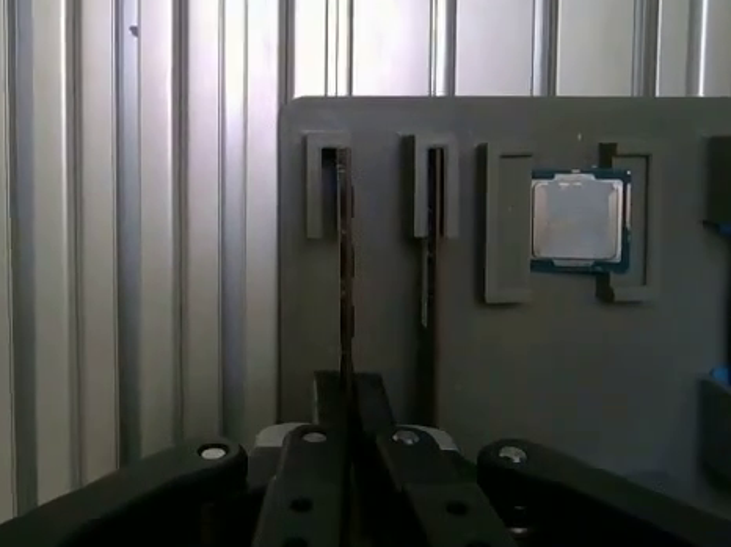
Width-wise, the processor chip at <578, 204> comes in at 33 millimetres.
